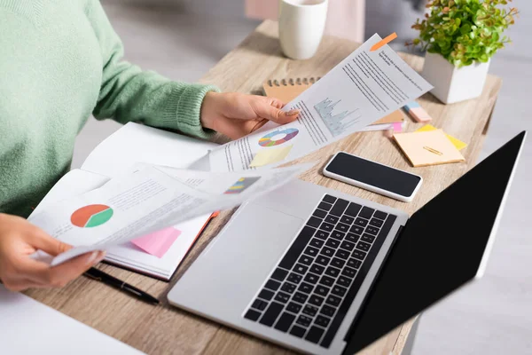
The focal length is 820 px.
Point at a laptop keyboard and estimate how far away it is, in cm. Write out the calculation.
Location: (322, 271)
Endpoints: (279, 329), (368, 207)
Apparent span = √((368 − 279)² + (329 − 207)²) = 151 px
Real span ≈ 18.0 cm
Depth = focal length × real span / apparent span = 820 × 18.0 / 151 = 97.7 cm
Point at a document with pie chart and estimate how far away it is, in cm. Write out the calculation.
Location: (328, 109)
Endpoints: (211, 169), (410, 67)
Apparent span = √((410 − 211)² + (169 − 67)²) = 224 px
Real span ≈ 29.8 cm
Depth = focal length × real span / apparent span = 820 × 29.8 / 224 = 109.1 cm
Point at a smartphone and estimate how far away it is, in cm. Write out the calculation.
Location: (373, 177)
Endpoints: (327, 163), (418, 189)
Apparent span = √((418 − 327)² + (189 − 163)²) = 95 px
Real span ≈ 13.2 cm
Depth = focal length × real span / apparent span = 820 × 13.2 / 95 = 113.9 cm
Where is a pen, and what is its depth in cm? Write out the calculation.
Location: (120, 285)
Endpoints: (87, 271), (158, 303)
Apparent span = √((158 − 87)² + (303 − 271)²) = 78 px
Real span ≈ 9.2 cm
Depth = focal length × real span / apparent span = 820 × 9.2 / 78 = 96.7 cm
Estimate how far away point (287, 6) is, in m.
1.355
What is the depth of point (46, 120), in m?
1.111
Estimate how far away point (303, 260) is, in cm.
98.3
